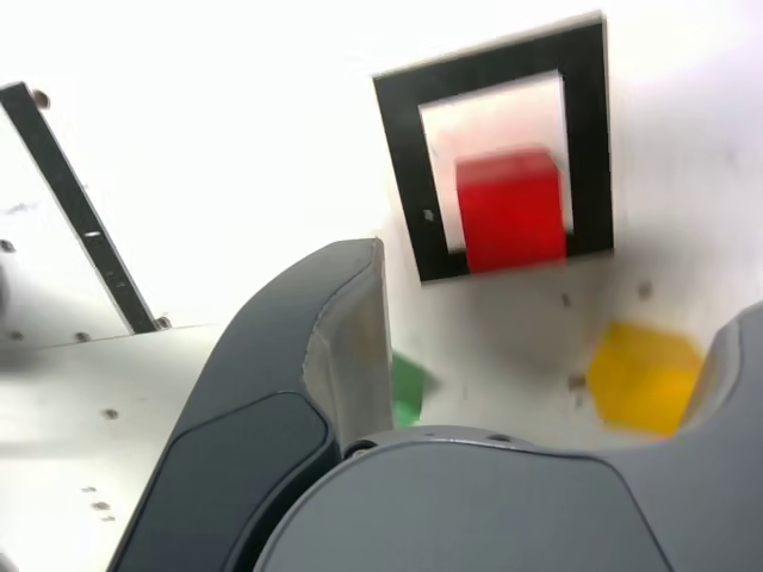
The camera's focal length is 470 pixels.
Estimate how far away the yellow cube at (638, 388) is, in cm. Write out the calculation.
Real size ≈ 5.5 cm
Edges: (627, 431), (656, 329)
Size in pixels = √((656 - 627)² + (431 - 329)²) = 106 px
Distance = focal length · real size / size in pixels = 470 · 5.5 / 106 = 24.4 cm
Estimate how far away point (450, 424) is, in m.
0.293
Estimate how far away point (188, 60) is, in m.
0.215
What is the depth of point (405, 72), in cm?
20.4
